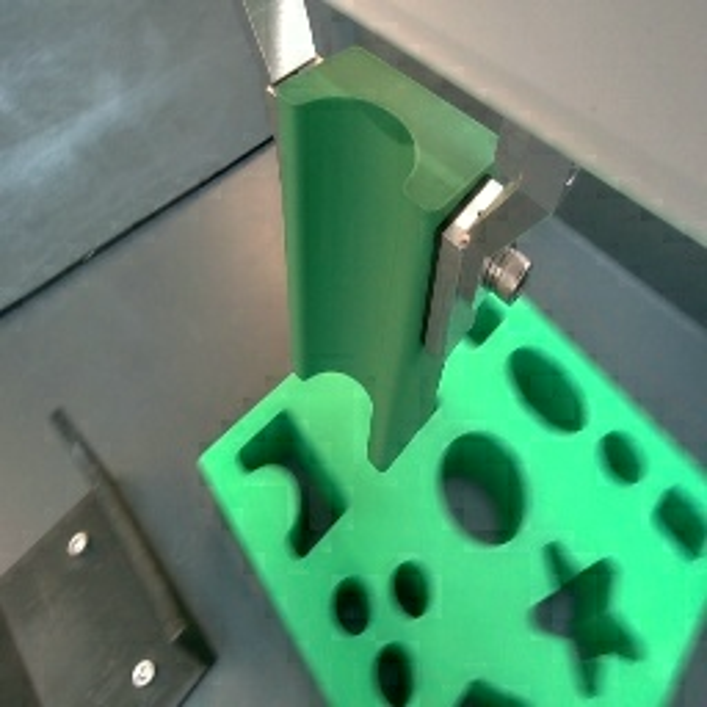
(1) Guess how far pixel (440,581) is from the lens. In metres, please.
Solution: around 0.229 metres
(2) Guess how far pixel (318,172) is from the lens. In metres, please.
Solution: around 0.133 metres
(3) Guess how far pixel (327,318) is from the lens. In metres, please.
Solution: around 0.168 metres
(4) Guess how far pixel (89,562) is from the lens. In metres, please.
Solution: around 0.264 metres
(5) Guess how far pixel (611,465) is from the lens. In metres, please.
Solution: around 0.283 metres
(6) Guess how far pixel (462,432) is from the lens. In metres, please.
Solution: around 0.268 metres
